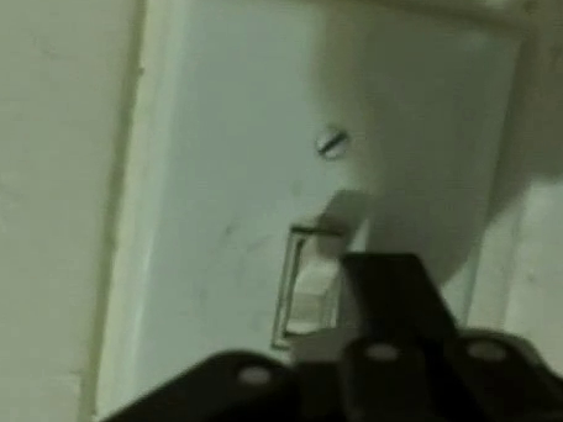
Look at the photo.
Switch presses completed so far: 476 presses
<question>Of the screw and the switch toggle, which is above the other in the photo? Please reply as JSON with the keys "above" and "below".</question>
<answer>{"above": "screw", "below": "switch toggle"}</answer>
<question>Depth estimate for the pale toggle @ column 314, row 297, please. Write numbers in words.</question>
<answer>eighteen centimetres</answer>
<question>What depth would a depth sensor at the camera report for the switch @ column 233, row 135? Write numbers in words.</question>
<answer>eighteen centimetres</answer>
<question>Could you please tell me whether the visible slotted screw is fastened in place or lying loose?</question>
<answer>The screw is fastened in place.</answer>
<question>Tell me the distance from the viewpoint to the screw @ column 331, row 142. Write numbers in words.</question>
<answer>eighteen centimetres</answer>
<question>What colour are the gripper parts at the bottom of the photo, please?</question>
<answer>Mostly black</answer>
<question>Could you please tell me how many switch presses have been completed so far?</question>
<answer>So far, 476 switch presses have been completed.</answer>
